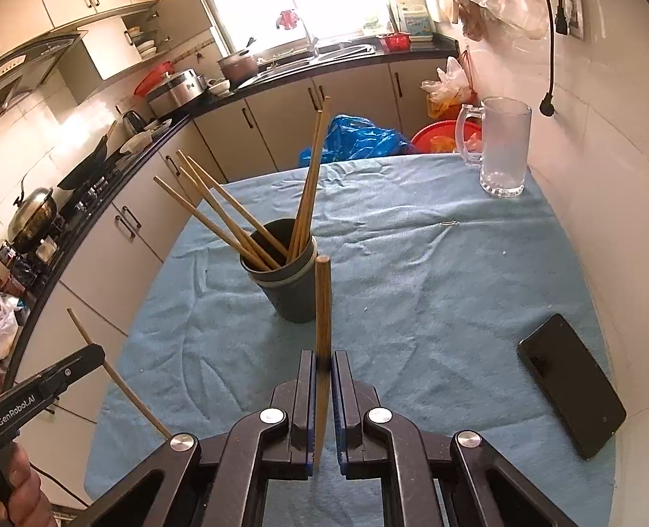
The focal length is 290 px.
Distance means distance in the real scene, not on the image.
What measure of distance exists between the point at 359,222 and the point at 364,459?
15.39 inches

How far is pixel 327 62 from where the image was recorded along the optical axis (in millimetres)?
1160

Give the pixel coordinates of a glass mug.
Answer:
(503, 147)

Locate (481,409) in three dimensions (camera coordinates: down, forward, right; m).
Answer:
(0.139, 0.224, 0.155)

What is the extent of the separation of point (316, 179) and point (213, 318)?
0.815 feet

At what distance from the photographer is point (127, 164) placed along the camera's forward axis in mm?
1096

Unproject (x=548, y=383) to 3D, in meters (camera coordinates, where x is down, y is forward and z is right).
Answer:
(0.116, 0.208, 0.229)

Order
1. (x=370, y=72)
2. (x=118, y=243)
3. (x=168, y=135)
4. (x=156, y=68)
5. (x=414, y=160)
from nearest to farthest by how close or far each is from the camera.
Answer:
(x=414, y=160) < (x=118, y=243) < (x=370, y=72) < (x=168, y=135) < (x=156, y=68)

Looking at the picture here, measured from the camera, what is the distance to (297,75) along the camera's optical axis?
1182 mm

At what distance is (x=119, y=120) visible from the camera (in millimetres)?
1349

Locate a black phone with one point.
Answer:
(571, 384)

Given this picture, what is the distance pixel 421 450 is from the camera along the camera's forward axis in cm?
6.1

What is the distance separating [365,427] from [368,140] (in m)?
0.735

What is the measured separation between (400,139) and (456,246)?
0.494 meters

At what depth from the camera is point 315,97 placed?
1268 millimetres

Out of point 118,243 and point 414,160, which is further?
point 118,243

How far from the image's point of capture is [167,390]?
0.325 m

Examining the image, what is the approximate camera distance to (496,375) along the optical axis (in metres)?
0.240

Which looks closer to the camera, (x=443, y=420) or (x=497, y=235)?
(x=443, y=420)
